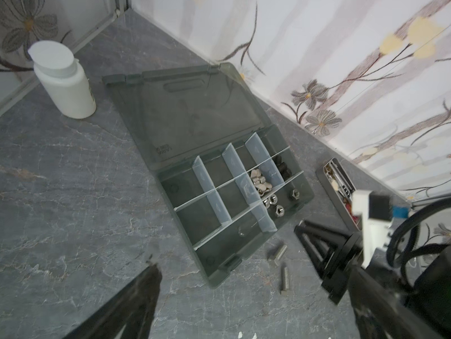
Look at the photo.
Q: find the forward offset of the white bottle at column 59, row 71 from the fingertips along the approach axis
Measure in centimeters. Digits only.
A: 20.6
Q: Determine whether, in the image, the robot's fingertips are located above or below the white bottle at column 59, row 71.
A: below
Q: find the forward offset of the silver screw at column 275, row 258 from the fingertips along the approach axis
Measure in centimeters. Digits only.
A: 20.8
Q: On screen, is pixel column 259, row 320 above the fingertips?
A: no
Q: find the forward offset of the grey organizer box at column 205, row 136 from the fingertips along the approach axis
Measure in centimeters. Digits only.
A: 34.2
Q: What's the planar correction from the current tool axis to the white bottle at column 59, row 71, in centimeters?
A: left 24.4, then up 8.2
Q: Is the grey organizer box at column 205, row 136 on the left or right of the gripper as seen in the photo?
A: left
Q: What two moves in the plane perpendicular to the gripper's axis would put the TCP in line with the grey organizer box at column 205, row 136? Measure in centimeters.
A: left 10.1, then down 4.2
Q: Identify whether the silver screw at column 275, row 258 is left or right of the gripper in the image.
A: right
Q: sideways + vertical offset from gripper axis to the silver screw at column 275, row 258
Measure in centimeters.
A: right 4.7, then down 24.3
